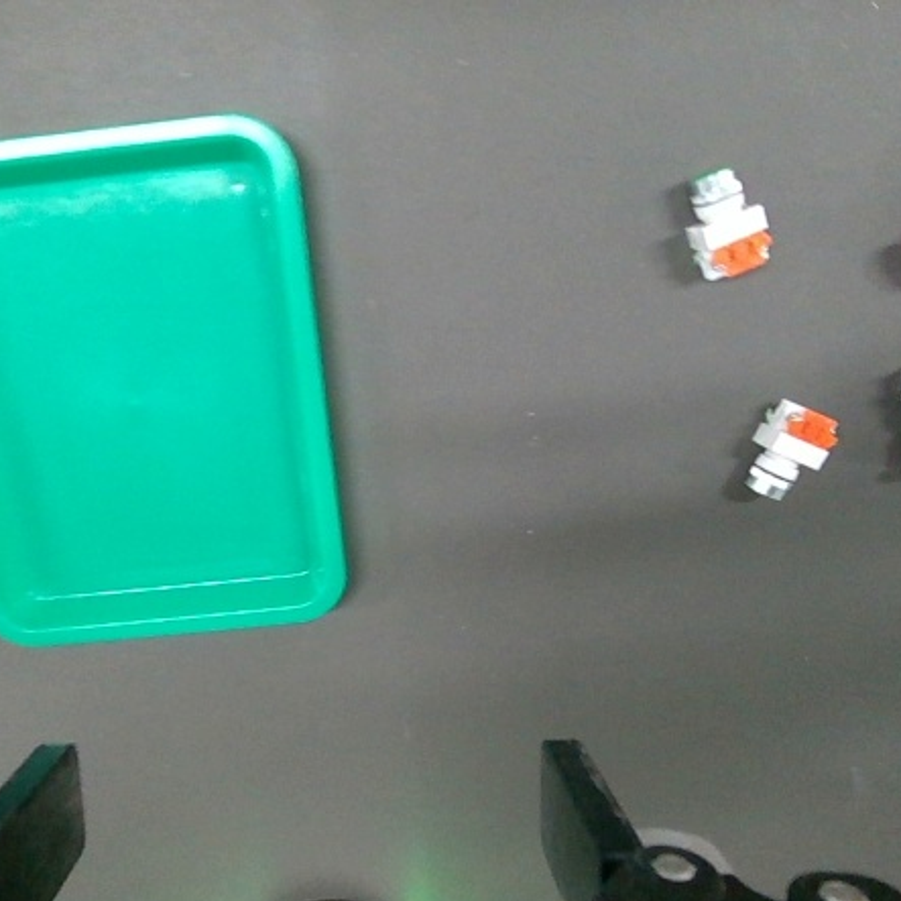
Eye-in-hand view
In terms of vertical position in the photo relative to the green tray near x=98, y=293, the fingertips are further down.
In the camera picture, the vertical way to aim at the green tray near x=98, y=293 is up.
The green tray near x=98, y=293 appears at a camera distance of 51.2 cm.
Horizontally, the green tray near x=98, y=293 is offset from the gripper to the left.
